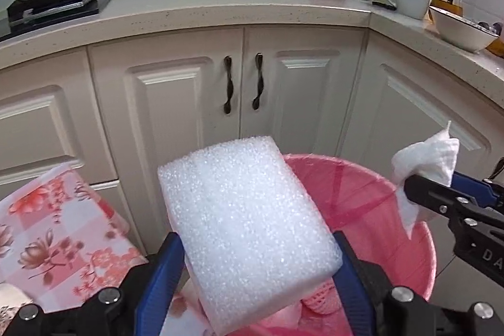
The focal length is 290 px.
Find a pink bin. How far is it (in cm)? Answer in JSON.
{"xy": [354, 198], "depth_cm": 36.1}
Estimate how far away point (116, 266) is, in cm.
29.1
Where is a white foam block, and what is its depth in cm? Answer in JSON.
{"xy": [258, 244], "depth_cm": 10.0}
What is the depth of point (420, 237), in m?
0.271
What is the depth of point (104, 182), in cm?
62.3
